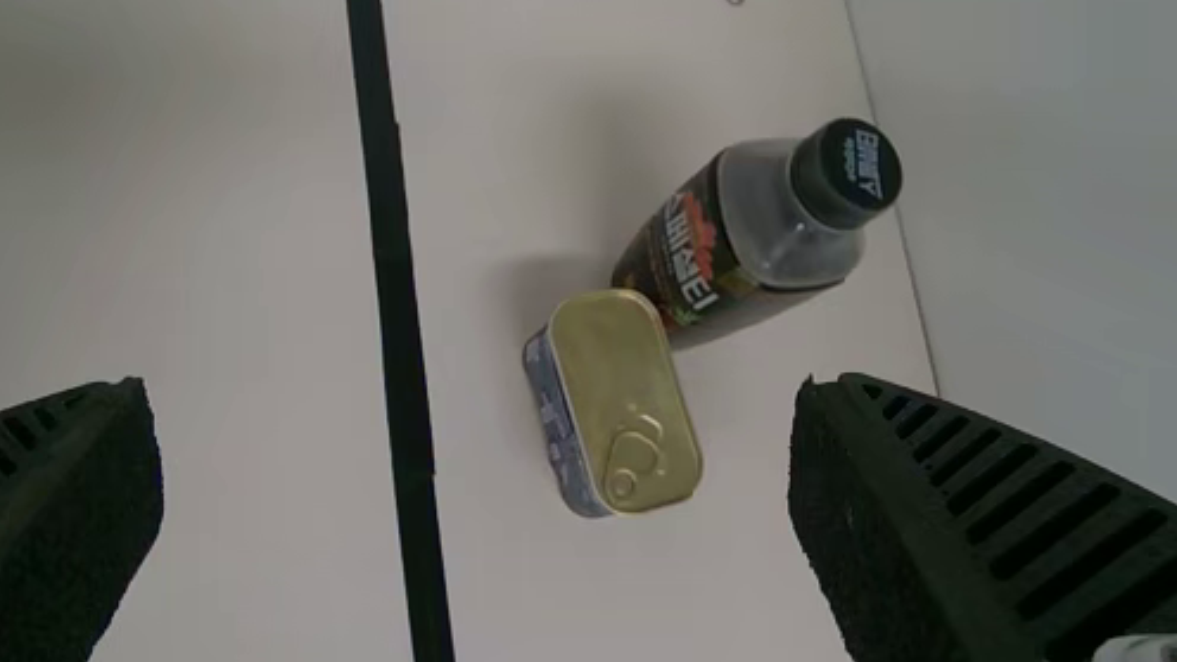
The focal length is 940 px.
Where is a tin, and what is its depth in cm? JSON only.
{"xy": [625, 397], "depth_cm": 41.9}
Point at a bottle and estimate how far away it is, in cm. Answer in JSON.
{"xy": [743, 250], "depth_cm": 37.2}
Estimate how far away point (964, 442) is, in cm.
9.5
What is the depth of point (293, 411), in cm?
41.4
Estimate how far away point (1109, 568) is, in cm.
7.5
